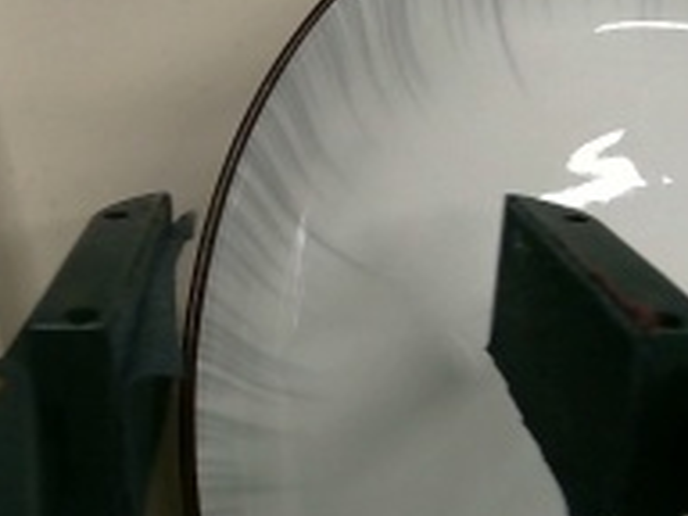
Q1. Find the distance between the plate located at (664,148) and the surface at (657,478). A rough figure will do.
A1. Approximately 8 cm.

Q2. How far away does the plate located at (664,148) sit from the point where this was shot? A rough figure will do.
A2. Somewhere near 14 cm.

Q3. Can you estimate how far the surface at (600,163) is from the surface at (19,34)? A rough figure will do.
A3. Estimated: 10 cm.

Q4. Measure how far the tray located at (23,19) and the surface at (98,435) are from each other. A rough figure will do.
A4. ~9 cm

Q5. Which is nearer to us in this shot, the tray located at (23,19) or the surface at (657,478)?
A5. I'd say the surface at (657,478).

Q6. How far does the camera sit from the surface at (385,34)? A rough figure will do.
A6. I'd estimate 10 cm.

Q7. I'm wondering how far the surface at (274,5) is from the surface at (385,34). A rough figure will do.
A7. My estimate is 5 cm.

Q8. Is the surface at (403,464) more distant from the camera than 7 cm? (yes/no)
A8. yes

